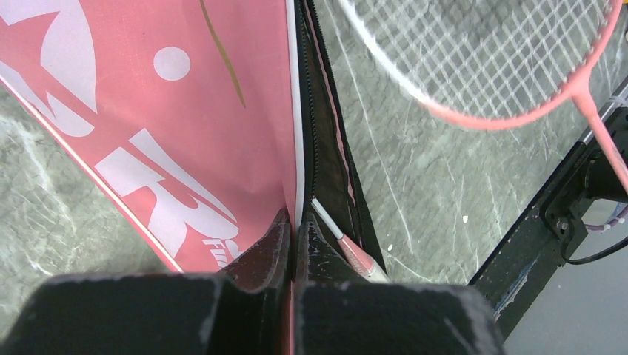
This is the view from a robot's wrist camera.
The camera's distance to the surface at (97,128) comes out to 22 cm.
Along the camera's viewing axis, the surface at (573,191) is 43 cm out.
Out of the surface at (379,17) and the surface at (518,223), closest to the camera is the surface at (379,17).
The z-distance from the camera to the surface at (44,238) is 23 cm.
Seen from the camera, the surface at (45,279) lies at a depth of 24 cm.
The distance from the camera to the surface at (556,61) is 39 cm.
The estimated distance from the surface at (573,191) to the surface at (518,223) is 9 cm.
